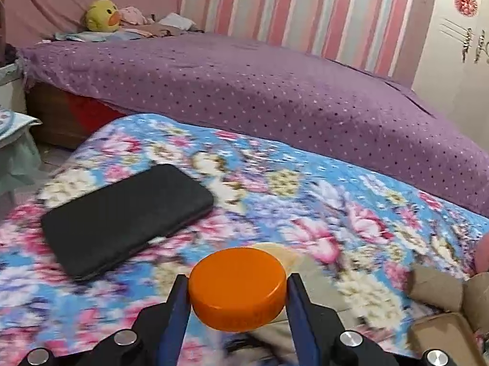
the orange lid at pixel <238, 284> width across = 0.037 m.
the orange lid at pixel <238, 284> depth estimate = 0.110 m.
